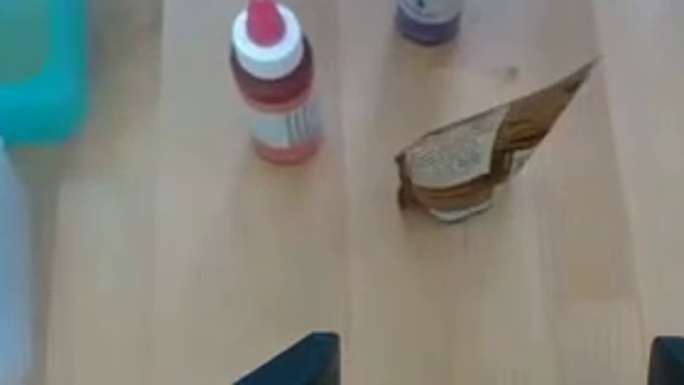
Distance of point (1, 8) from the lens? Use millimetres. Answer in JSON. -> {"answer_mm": 441}
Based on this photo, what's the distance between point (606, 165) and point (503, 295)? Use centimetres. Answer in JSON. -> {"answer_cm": 9.0}
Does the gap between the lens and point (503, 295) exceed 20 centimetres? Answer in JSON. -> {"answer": true}
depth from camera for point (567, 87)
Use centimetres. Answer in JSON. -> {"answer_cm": 29.6}
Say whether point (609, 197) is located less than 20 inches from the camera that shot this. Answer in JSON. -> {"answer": true}
